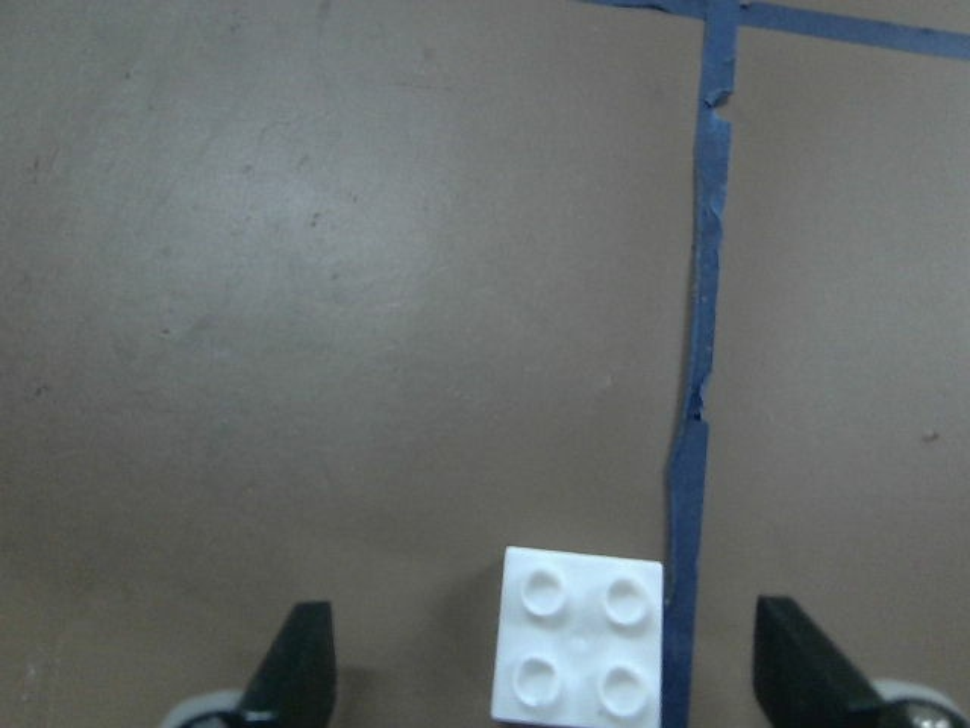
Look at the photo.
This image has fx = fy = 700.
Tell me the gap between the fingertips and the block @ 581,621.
approx. 0.03 m
